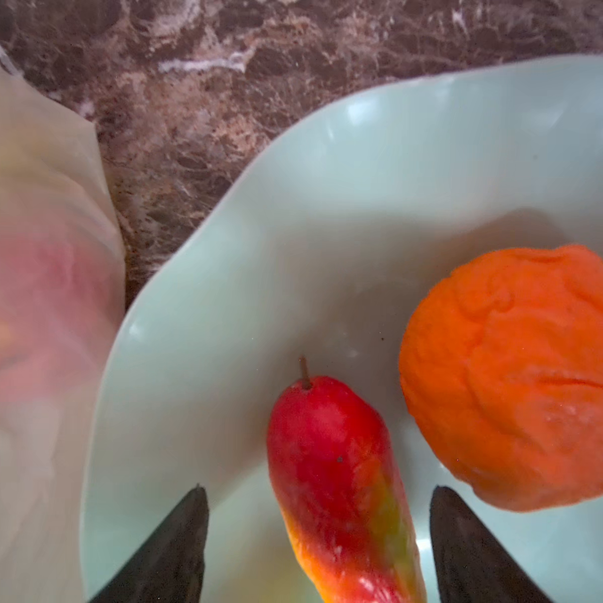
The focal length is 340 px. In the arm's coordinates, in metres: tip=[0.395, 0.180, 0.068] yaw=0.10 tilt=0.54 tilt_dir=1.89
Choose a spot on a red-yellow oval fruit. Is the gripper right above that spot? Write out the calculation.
Red-yellow oval fruit: at (335, 470)
Where the gripper would land: (321, 496)
Offset right in the picture ≈ 0.005 m
Offset up in the picture ≈ 0.008 m
Picture right, in the arm's axes = (cos(yaw), sin(yaw)) = (cos(0.10), sin(0.10)) = (0.995, 0.100)
Picture up, in the arm's axes = (-sin(yaw), cos(yaw)) = (-0.100, 0.995)
Move = offset right × picture right + offset up × picture up = 0.005 × (0.995, 0.100) + 0.008 × (-0.100, 0.995) = (0.004, 0.008) m
Goal = tip + move = (0.395, 0.180) + (0.004, 0.008) = (0.399, 0.188) m
Length of the move = √(0.004² + 0.008²) = 0.009 m
Lined up (within 0.02 m)? 0.009 < 0.02, so yes
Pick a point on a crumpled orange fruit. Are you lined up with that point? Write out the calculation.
Crumpled orange fruit: at (550, 380)
Where the gripper would land: (321, 496)
Offset right in the picture ≈ 0.055 m
Offset up in the picture ≈ 0.036 m
Picture right, in the arm's axes = (cos(yaw), sin(yaw)) = (cos(0.10), sin(0.10)) = (0.995, 0.100)
Picture up, in the arm's axes = (-sin(yaw), cos(yaw)) = (-0.100, 0.995)
Move = offset right × picture right + offset up × picture up = 0.055 × (0.995, 0.100) + 0.036 × (-0.100, 0.995) = (0.051, 0.041) m
Goal = tip + move = (0.395, 0.180) + (0.051, 0.041) = (0.446, 0.221) m
Length of the move = √(0.051² + 0.041²) = 0.065 m
Lined up (within 0.02 m)? 0.065 ≥ 0.02, so no
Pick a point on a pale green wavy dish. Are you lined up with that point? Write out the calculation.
Pale green wavy dish: at (309, 209)
Where the gripper would land: (321, 496)
Offset right in the picture ≈ -0.003 m
Offset up in the picture ≈ 0.078 m
Picture right, in the arm's axes = (cos(yaw), sin(yaw)) = (cos(0.10), sin(0.10)) = (0.995, 0.100)
Picture up, in the arm's axes = (-sin(yaw), cos(yaw)) = (-0.100, 0.995)
Move = offset right × picture right + offset up × picture up = -0.003 × (0.995, 0.100) + 0.078 × (-0.100, 0.995) = (-0.011, 0.077) m
Goal = tip + move = (0.395, 0.180) + (-0.011, 0.077) = (0.384, 0.257) m
Length of the move = √((-0.011)² + 0.077²) = 0.078 m
Lined up (within 0.02 m)? 0.078 ≥ 0.02, so no
